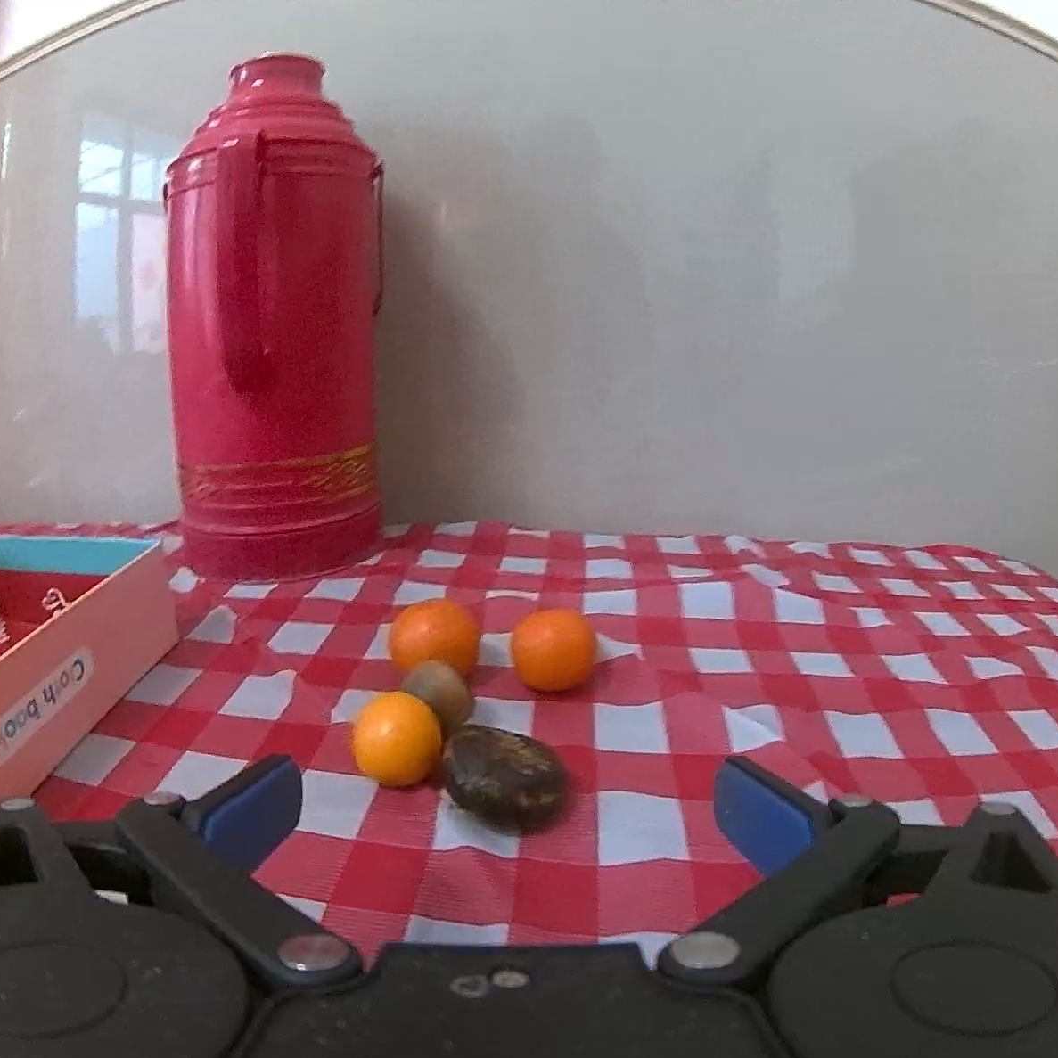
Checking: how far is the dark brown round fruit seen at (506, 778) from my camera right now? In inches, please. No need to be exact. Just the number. 8
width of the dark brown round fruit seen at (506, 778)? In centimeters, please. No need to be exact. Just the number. 4
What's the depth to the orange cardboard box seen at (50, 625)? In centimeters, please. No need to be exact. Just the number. 22
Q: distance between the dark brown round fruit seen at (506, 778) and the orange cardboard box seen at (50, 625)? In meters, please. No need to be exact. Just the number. 0.19
